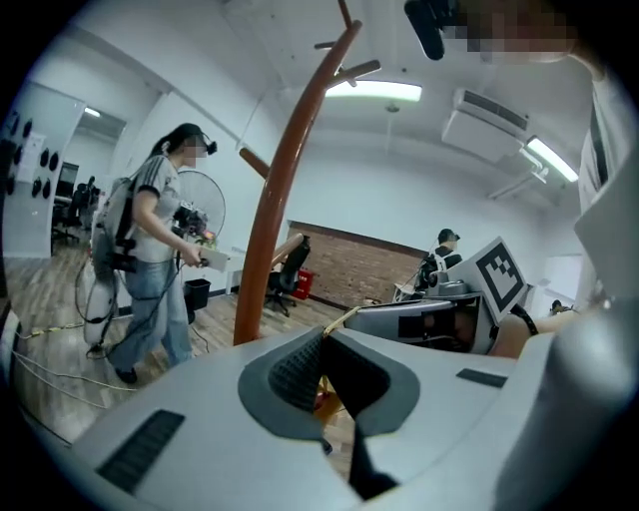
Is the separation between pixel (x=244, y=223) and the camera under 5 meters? yes
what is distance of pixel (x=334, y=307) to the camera about 2.69 meters
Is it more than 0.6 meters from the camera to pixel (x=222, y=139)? yes
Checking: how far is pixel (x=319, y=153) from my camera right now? about 2.72 meters
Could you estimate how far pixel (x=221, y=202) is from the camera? about 1.25 meters
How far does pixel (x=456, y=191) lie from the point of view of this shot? about 2.01 meters
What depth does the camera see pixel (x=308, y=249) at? about 2.09 meters
